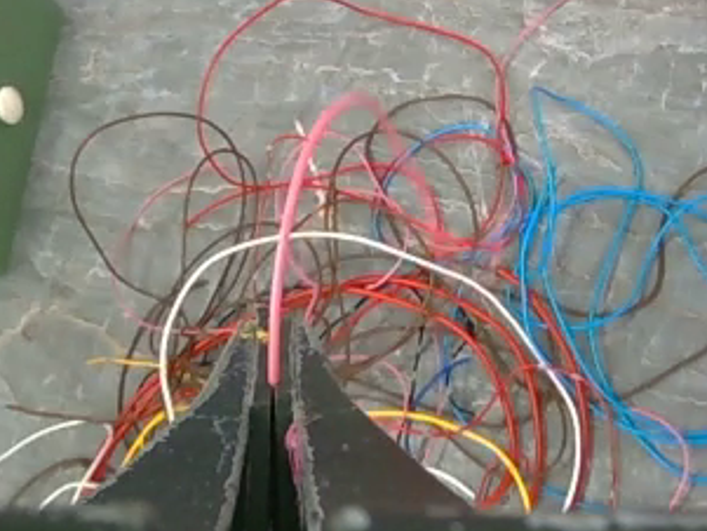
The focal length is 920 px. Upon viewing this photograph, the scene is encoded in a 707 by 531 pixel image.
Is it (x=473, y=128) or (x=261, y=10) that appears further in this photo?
(x=261, y=10)

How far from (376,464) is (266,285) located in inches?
14.83

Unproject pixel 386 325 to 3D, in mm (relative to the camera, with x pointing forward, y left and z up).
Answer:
(434, -15, -27)

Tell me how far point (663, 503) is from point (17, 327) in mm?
334

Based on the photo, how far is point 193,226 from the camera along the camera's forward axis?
0.487 meters

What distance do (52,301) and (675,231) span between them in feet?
1.045

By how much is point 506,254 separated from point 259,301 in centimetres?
12.3

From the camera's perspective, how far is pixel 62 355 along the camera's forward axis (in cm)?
48.1

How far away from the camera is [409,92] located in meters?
0.480

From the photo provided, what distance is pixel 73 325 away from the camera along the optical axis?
48.5 cm

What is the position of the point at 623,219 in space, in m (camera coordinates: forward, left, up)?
(0.425, -0.122, 0.021)

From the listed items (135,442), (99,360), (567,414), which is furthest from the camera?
(99,360)

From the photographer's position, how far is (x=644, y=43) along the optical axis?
0.453 meters

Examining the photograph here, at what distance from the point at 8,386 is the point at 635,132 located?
0.345 metres

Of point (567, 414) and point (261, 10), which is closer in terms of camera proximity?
point (567, 414)

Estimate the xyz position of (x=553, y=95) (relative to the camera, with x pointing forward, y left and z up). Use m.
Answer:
(0.457, -0.098, 0.084)

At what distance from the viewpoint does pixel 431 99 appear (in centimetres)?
47.4

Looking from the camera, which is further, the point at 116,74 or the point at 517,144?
the point at 116,74

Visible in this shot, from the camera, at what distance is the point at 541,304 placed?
41.9 centimetres

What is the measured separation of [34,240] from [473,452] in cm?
27.4

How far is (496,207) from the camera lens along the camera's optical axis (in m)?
0.442

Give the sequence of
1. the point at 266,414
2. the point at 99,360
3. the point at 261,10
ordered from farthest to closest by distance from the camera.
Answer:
the point at 261,10, the point at 99,360, the point at 266,414

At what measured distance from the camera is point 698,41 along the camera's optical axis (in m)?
0.445
